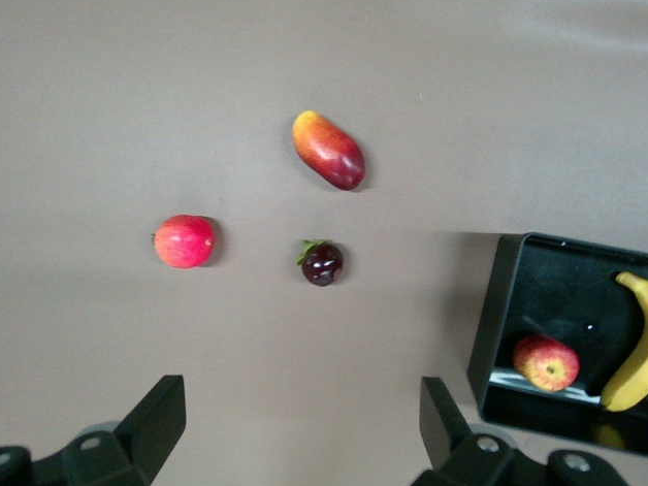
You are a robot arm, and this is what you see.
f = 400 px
The segment joining the surface at (295,334) and the surface at (423,157) has a length of 12.6 inches.
The real-world distance between the surface at (394,229) and the surface at (46,381) is approximately 24.5 inches.
By my estimate, the surface at (394,229) is 22.5 inches from the camera.
Taking the surface at (476,119) as the reference, the surface at (46,381) is farther away by 4.7 inches.
